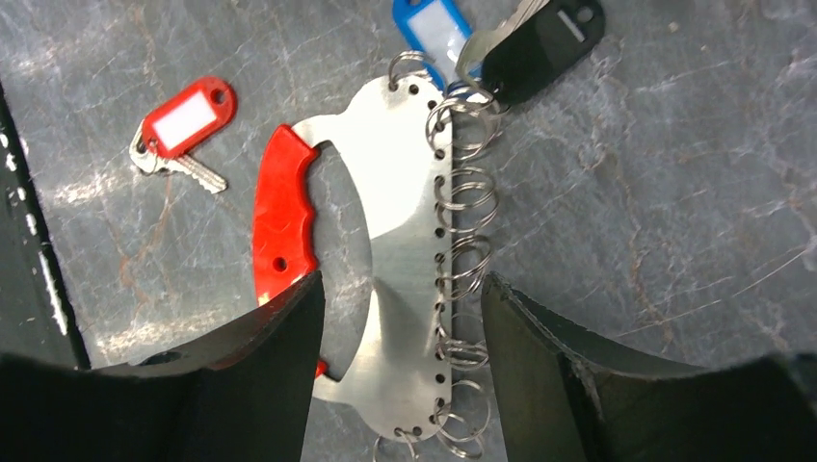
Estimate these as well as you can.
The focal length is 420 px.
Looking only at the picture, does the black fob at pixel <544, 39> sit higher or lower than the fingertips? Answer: Higher
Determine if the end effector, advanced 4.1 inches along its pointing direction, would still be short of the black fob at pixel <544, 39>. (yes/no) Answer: No
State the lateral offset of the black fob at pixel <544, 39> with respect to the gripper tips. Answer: 2.0 inches to the right
